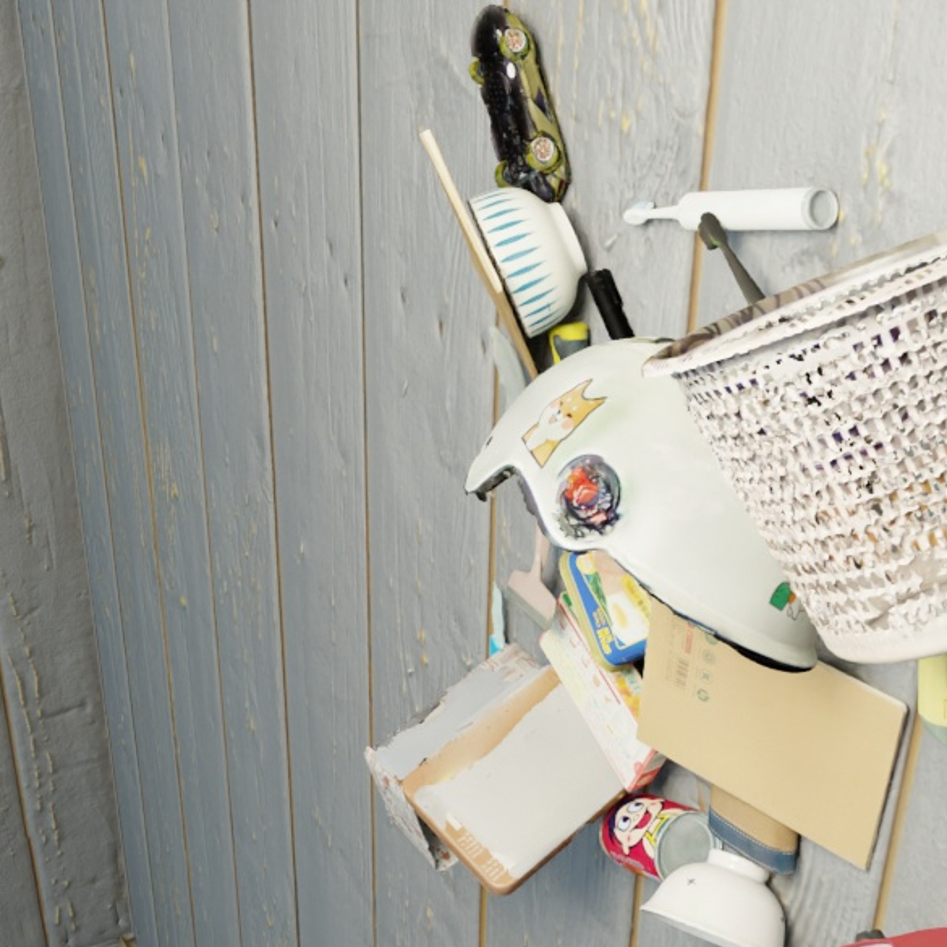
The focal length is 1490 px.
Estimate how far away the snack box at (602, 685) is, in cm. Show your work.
Edge pixels: (558, 603), (659, 771)
Physical size ~ 16.0 cm
Size in pixels = sqrt((659 - 558)**2 + (771 - 603)**2) = 196 px
Depth = focal length * physical size / size in pixels = 1490 * 16.0 / 196 = 121.6 cm
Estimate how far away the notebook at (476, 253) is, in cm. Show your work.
Edge pixels: (427, 129), (533, 378)
Physical size ~ 21.9 cm
Size in pixels = sqrt((533 - 427)**2 + (378 - 129)**2) = 271 px
Depth = focal length * physical size / size in pixels = 1490 * 21.9 / 271 = 120.4 cm
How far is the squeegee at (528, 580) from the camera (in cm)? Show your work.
Edge pixels: (514, 336), (528, 621)
Physical size ~ 24.6 cm
Size in pixels = sqrt((528 - 514)**2 + (621 - 336)**2) = 285 px
Depth = focal length * physical size / size in pixels = 1490 * 24.6 / 285 = 128.6 cm
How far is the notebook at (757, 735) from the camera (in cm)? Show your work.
Edge pixels: (644, 657), (890, 787)
Physical size ~ 19.7 cm
Size in pixels = sqrt((890 - 644)**2 + (787 - 657)**2) = 278 px
Depth = focal length * physical size / size in pixels = 1490 * 19.7 / 278 = 105.6 cm
